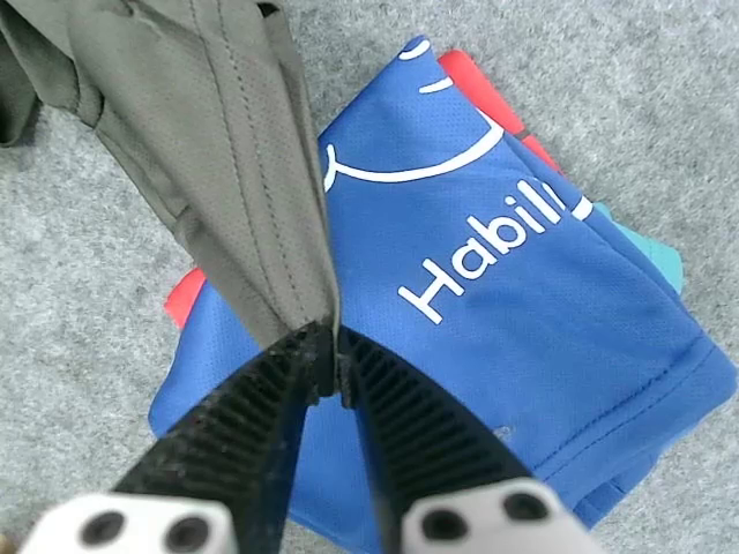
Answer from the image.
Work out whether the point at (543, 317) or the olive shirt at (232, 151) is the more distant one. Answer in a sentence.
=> Ranking the point at (543, 317) and the olive shirt at (232, 151) by depth, the farther comes out as the point at (543, 317).
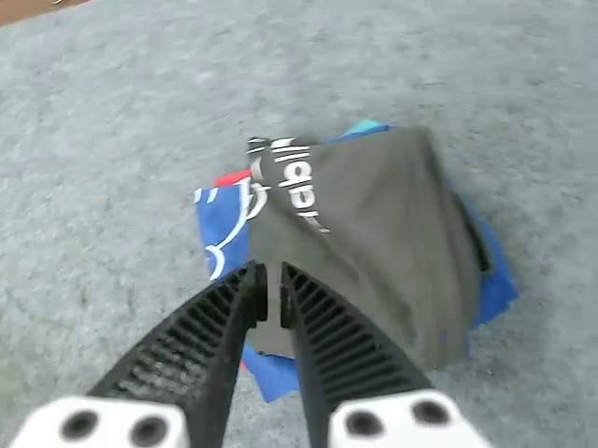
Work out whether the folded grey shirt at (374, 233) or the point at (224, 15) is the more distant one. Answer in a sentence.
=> Ranking the folded grey shirt at (374, 233) and the point at (224, 15) by depth, the farther comes out as the point at (224, 15).
